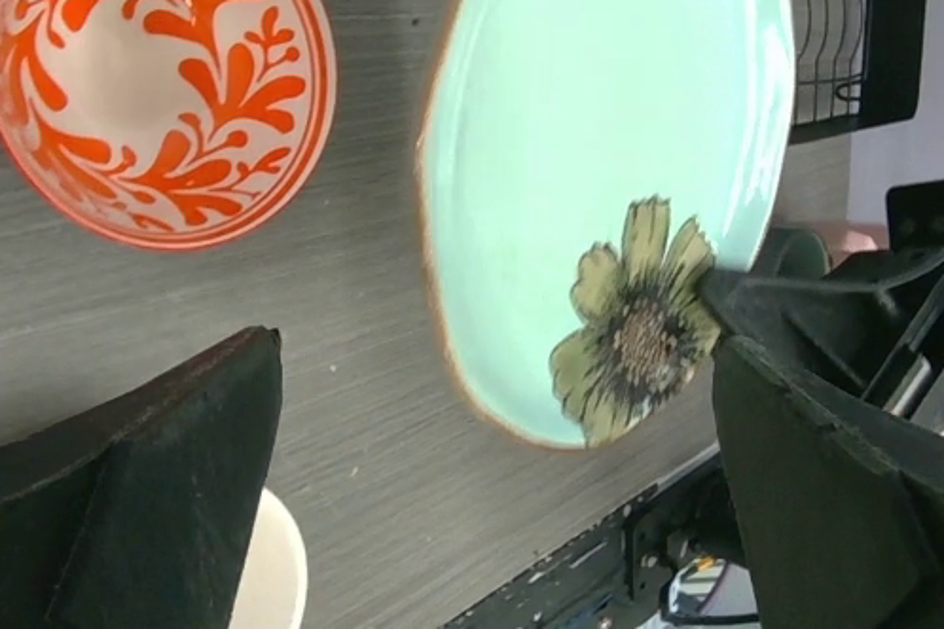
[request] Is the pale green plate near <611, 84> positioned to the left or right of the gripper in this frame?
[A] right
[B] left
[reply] A
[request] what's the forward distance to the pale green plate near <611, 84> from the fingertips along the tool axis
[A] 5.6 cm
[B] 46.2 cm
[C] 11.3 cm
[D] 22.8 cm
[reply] C
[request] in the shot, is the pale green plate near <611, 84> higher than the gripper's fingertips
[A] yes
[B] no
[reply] A
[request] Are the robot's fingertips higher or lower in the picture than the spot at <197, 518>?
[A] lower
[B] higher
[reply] B
